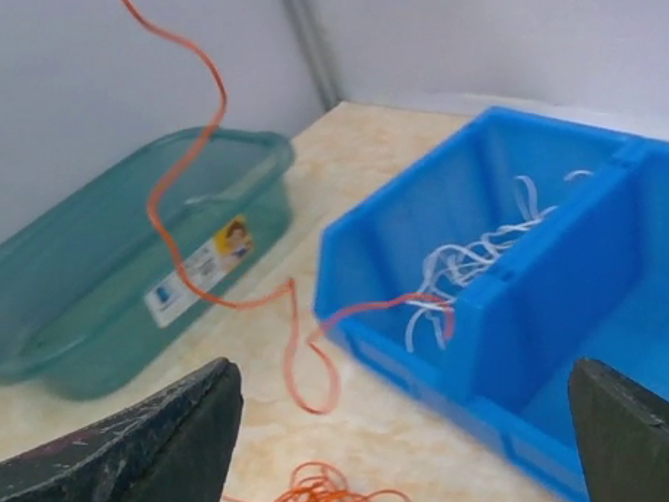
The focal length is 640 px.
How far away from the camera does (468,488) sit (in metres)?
0.403

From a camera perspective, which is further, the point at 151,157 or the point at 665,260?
the point at 151,157

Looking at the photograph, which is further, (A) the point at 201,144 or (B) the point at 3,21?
(A) the point at 201,144

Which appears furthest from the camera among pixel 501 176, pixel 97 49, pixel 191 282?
pixel 97 49

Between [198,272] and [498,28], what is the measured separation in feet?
1.443

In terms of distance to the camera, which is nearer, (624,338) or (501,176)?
(624,338)

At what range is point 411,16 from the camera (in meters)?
0.810

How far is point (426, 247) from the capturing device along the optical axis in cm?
54.6

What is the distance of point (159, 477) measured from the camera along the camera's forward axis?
0.105 m

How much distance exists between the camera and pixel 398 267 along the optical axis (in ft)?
1.751

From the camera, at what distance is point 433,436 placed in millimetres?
445

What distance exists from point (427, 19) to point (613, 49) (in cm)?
24.3

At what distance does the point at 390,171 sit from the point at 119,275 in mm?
335

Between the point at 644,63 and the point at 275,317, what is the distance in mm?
461

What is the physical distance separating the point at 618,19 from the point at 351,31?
15.15 inches

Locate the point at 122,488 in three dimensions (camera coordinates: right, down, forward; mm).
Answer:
(-30, 34, 93)

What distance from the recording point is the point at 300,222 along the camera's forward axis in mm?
731

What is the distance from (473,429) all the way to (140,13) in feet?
2.068

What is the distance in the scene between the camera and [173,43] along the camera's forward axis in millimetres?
820

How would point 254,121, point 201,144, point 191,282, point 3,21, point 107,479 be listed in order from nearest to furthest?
point 107,479
point 191,282
point 3,21
point 201,144
point 254,121

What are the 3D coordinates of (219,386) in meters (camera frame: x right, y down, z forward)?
(-0.024, 0.028, 0.136)

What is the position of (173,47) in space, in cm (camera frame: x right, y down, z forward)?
(-19.2, -24.7, 82.1)

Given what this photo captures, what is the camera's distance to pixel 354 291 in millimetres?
512
